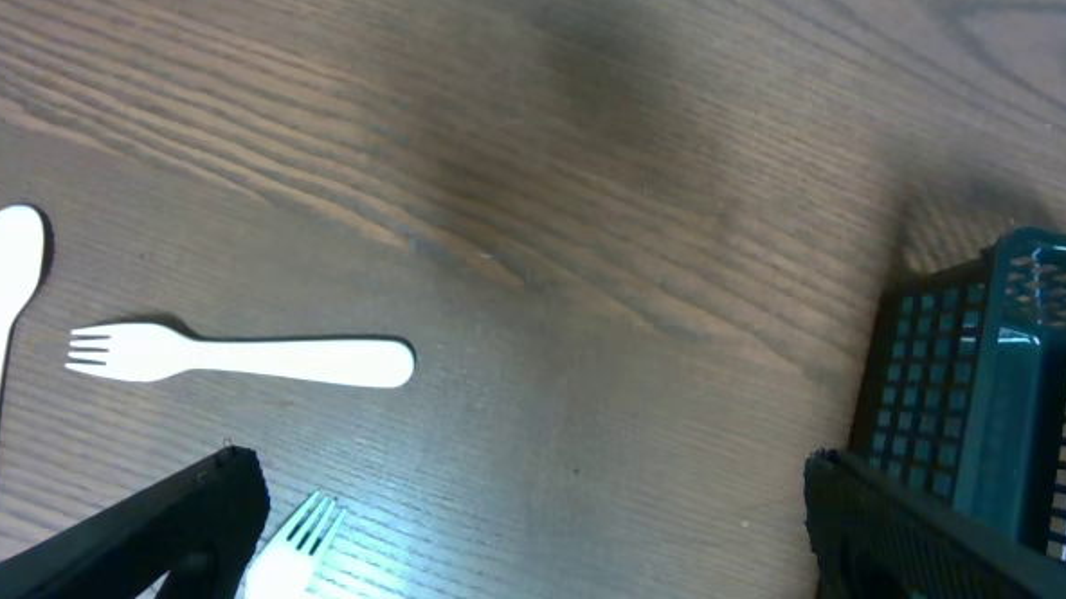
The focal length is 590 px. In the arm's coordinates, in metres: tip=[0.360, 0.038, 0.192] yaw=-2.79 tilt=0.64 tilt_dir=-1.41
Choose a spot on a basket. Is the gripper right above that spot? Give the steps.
Basket: pixel (978, 403)
Going straight down, the gripper lands at: (468, 410)
Offset right in the picture ≈ 0.208 m
Offset up in the picture ≈ 0.007 m
Picture right, in the arm's axes = (cos(yaw), sin(yaw)) = (cos(-2.79), sin(-2.79)) = (-0.939, -0.344)
Picture up, in the arm's axes = (-sin(yaw), cos(yaw)) = (0.344, -0.939)
Move = offset right × picture right + offset up × picture up = 0.208 × (-0.939, -0.344) + 0.007 × (0.344, -0.939) = (-0.193, -0.078) m
Target = tip + move = (0.360, 0.038) + (-0.193, -0.078) = (0.167, -0.040) m
Length of the move = √((-0.193)² + (-0.078)²) = 0.208 m
Lined up (within 0.02 m)? 0.208 ≥ 0.02, so no
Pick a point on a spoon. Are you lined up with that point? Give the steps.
Spoon: pixel (2, 259)
Going straight down, the gripper lands at: (468, 410)
Offset right in the picture ≈ -0.221 m
Offset up in the picture ≈ 0.069 m
Picture right, in the arm's axes = (cos(yaw), sin(yaw)) = (cos(-2.79), sin(-2.79)) = (-0.939, -0.344)
Picture up, in the arm's axes = (-sin(yaw), cos(yaw)) = (0.344, -0.939)
Move = offset right × picture right + offset up × picture up = -0.221 × (-0.939, -0.344) + 0.069 × (0.344, -0.939) = (0.231, 0.011) m
Target = tip + move = (0.360, 0.038) + (0.231, 0.011) = (0.591, 0.049) m
Length of the move = √(0.231² + 0.011²) = 0.231 m
Lined up (within 0.02 m)? 0.231 ≥ 0.02, so no
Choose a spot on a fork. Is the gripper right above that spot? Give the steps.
Fork: pixel (137, 353)
Going straight down, the gripper lands at: (468, 410)
Offset right in the picture ≈ -0.156 m
Offset up in the picture ≈ 0.026 m
Picture right, in the arm's axes = (cos(yaw), sin(yaw)) = (cos(-2.79), sin(-2.79)) = (-0.939, -0.344)
Picture up, in the arm's axes = (-sin(yaw), cos(yaw)) = (0.344, -0.939)
Move = offset right × picture right + offset up × picture up = -0.156 × (-0.939, -0.344) + 0.026 × (0.344, -0.939) = (0.155, 0.029) m
Target = tip + move = (0.360, 0.038) + (0.155, 0.029) = (0.515, 0.067) m
Length of the move = √(0.155² + 0.029²) = 0.158 m
Lined up (within 0.02 m)? 0.158 ≥ 0.02, so no
